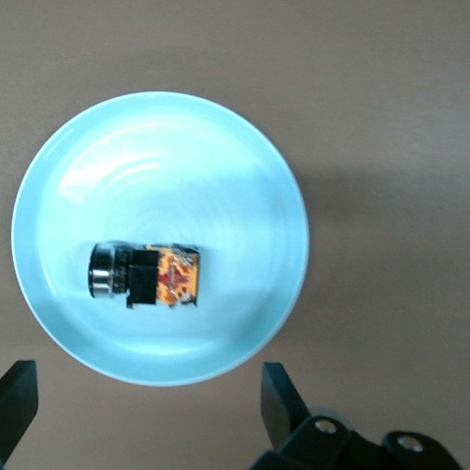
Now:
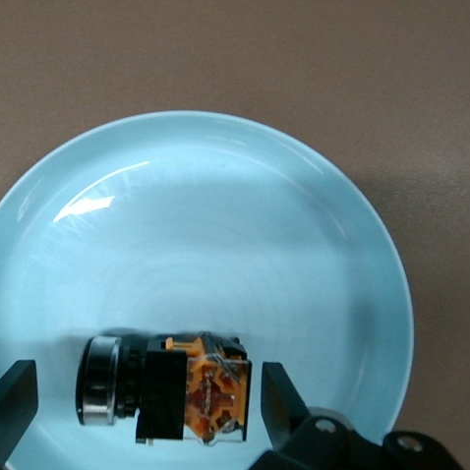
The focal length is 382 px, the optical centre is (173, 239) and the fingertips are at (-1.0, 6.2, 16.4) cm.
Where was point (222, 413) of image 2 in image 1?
[181, 288]
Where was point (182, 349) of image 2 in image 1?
[156, 249]
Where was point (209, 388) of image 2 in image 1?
[173, 273]
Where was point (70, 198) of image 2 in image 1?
[83, 151]
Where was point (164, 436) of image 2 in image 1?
[144, 301]
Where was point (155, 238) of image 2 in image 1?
[143, 181]
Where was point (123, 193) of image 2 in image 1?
[120, 149]
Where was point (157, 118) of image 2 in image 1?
[145, 97]
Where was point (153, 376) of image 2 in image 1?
[137, 264]
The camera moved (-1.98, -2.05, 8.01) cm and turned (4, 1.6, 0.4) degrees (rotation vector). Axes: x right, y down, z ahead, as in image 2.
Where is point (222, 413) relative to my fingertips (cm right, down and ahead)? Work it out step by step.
Same point in image 1: (181, 288)
Lens distortion: small
Corrected for the turn = (181, 288) rotated by (-4, -1.6, -0.4) degrees = (171, 315)
Parallax in y = 315 - 413 = -98 px
Pixels from centre = 315 - 239 = 76 px
Depth = (focal length * move down - pixels from centre * move ahead) / parallax = (382 * (-2.05) - 76 * 8.01) / (-98) = (-783.1 - 608.76) / (-98) = -1391.86 / (-98) = 14.2 cm
Right of the camera = (x - centre x) * depth / focal length = (222 - 173) * 14.2 / 382 = 1.8 cm
Down from the camera = (y - centre y) * depth / focal length = (413 - 239) * 14.2 / 382 = 6.5 cm
Offset = (right, down, depth) - fingertips = (1.8, 6.5, 14.2) - (-1.0, 6.2, 16.4) = (2.8, 0.3, -2.2) cm
Between the fingers? maybe
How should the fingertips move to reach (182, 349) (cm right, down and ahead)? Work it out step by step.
Same point in image 1: (156, 249)
Lens distortion: small
Corrected for the turn = (156, 249) rotated by (-4, -1.6, -0.4) degrees = (145, 276)
Parallax in y = 276 - 349 = -73 px
Pixels from centre = 276 - 239 = 37 px
Depth = (focal length * move down - pixels from centre * move ahead) / parallax = (382 * (-2.05) - 37 * 8.01) / (-73) = (-783.1 - 296.37) / (-73) = -1079.47 / (-73) = 14.8 cm
Right of the camera = (x - centre x) * depth / focal length = (182 - 173) * 14.8 / 382 = 0.3 cm
Down from the camera = (y - centre y) * depth / focal length = (349 - 239) * 14.8 / 382 = 4.3 cm
Offset = (right, down, depth) - fingertips = (0.3, 4.3, 14.8) - (-1.0, 6.2, 16.4) = (1.3, -1.9, -1.6) cm
Between the fingers? no
